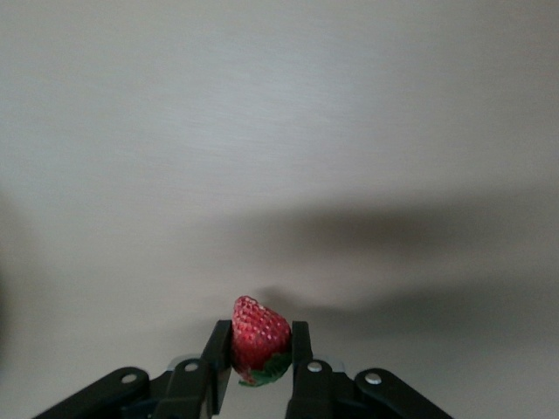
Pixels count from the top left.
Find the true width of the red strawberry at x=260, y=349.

0.025 meters

